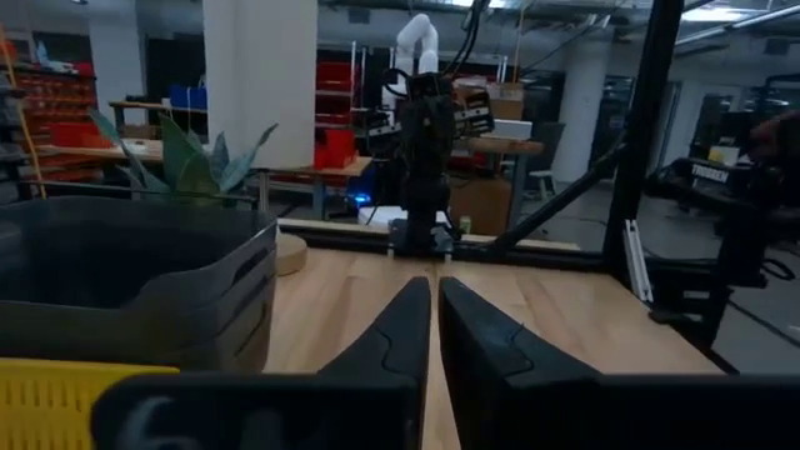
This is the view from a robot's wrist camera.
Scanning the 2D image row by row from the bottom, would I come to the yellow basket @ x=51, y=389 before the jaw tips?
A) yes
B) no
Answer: A
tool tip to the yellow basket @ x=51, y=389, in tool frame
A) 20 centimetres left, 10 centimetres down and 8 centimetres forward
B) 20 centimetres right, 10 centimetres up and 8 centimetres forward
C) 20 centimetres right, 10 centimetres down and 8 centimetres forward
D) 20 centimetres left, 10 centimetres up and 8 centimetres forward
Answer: A
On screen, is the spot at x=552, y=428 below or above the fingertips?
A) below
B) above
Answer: A
